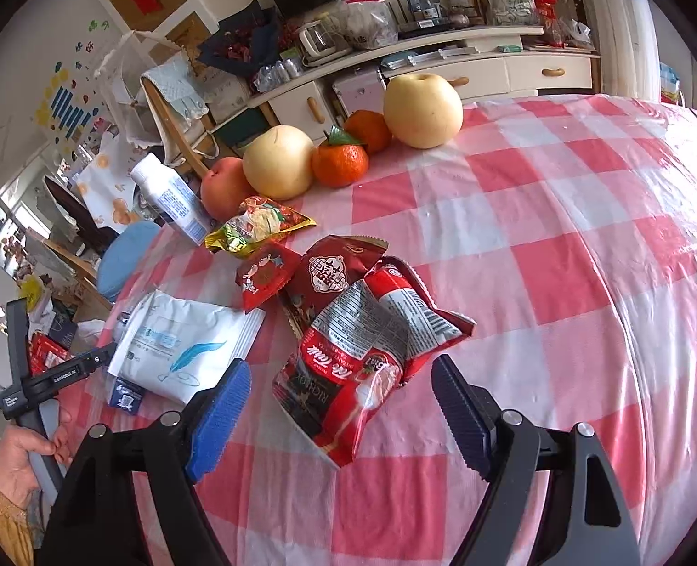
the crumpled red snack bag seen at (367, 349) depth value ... 135 mm.
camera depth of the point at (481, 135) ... 237 mm.
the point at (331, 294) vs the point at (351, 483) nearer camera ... The point at (351, 483).
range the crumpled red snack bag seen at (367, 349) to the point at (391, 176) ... 176 mm.
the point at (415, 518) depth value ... 93 mm.
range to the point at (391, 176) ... 247 mm.
